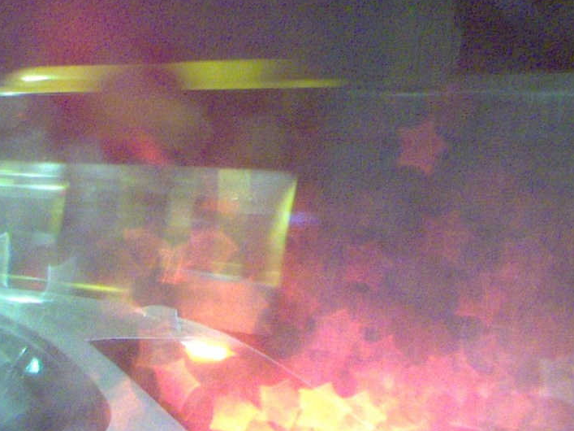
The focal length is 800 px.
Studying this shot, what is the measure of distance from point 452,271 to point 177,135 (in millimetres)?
1934

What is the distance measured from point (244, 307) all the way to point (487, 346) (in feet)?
5.85

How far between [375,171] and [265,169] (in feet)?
2.20

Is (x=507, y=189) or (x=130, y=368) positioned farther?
(x=507, y=189)

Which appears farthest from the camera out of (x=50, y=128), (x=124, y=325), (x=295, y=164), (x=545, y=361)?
(x=50, y=128)

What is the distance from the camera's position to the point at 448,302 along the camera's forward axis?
4393mm

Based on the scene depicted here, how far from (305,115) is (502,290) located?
1.48 m

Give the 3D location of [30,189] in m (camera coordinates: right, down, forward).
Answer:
(-2.51, -0.25, 7.65)

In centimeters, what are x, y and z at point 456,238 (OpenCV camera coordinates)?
(90, 13, 448)

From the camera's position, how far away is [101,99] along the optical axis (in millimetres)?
5502

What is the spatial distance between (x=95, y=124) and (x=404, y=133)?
218 centimetres

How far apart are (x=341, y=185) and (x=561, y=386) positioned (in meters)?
1.55

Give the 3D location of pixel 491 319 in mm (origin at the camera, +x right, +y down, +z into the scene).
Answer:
(1052, 528, 4311)

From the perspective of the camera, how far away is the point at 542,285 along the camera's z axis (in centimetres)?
427

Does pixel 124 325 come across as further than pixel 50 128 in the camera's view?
No

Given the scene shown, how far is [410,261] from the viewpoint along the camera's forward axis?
4.56m

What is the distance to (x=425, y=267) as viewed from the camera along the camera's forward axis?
4510 mm

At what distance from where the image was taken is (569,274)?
13.9 ft

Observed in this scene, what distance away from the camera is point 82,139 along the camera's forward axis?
5.46m

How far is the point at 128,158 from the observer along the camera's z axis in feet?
17.6

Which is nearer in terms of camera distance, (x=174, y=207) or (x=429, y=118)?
(x=429, y=118)

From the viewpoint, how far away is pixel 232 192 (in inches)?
289

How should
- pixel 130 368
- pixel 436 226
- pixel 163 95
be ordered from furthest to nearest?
pixel 163 95 > pixel 436 226 > pixel 130 368
